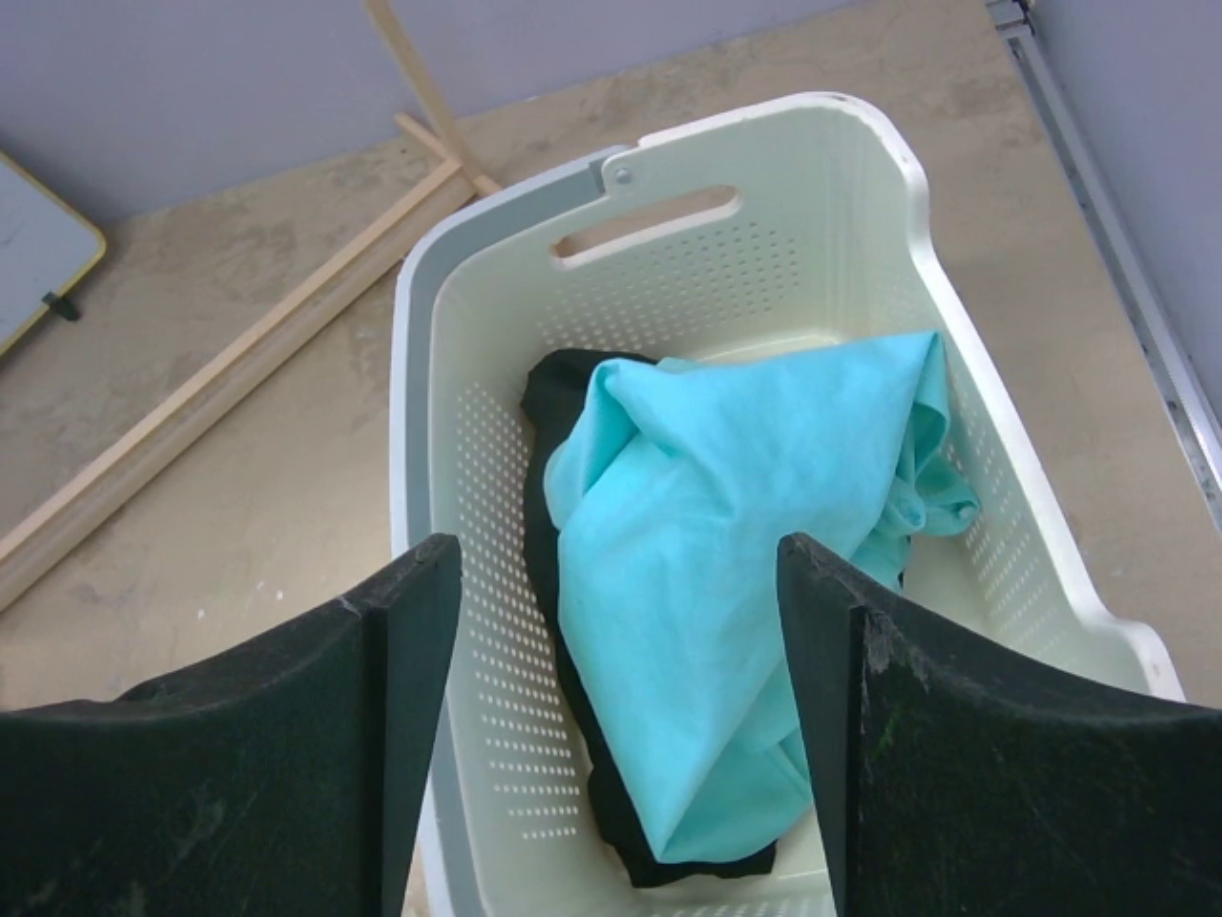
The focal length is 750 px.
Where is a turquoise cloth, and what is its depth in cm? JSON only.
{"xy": [690, 463], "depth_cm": 34.4}
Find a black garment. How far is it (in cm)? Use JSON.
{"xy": [554, 400], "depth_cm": 47.6}
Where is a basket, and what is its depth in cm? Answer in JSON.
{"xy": [812, 256], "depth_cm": 45.8}
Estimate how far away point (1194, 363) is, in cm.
48.2
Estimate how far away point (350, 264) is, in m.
0.644
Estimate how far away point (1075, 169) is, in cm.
55.9
